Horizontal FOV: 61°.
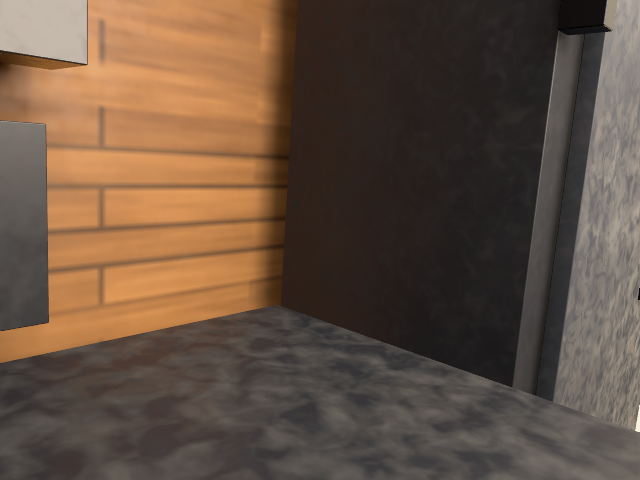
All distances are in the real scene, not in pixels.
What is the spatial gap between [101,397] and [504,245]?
1.914 ft

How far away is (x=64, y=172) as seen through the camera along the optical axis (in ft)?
2.965

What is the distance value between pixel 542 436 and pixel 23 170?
0.684 metres

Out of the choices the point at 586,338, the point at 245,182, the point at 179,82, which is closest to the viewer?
the point at 586,338

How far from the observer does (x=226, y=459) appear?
1.557ft

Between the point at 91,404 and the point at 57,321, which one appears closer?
the point at 91,404

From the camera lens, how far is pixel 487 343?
2.792 ft

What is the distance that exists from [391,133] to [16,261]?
60.6cm

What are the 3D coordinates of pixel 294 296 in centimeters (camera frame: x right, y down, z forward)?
(-5.3, 11.8, 114.3)

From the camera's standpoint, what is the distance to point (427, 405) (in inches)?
23.79

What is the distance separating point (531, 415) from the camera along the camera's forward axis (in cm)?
59.7

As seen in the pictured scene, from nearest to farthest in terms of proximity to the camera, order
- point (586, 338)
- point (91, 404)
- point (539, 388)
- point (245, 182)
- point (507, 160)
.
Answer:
point (91, 404), point (507, 160), point (539, 388), point (586, 338), point (245, 182)

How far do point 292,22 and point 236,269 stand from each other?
0.557 meters

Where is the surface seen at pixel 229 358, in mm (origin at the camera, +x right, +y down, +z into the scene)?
(-116, 151, 700)

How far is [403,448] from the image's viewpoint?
512mm

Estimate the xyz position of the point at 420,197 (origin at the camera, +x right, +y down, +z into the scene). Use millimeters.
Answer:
(168, -71, 915)

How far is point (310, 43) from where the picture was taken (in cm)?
106.1

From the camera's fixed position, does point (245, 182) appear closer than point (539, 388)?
No

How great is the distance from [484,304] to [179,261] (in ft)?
1.936

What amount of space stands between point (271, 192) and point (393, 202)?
1.230 feet

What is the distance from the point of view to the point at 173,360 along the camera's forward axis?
2.235ft

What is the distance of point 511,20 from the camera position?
2.589 ft

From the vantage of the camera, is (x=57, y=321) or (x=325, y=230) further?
(x=325, y=230)
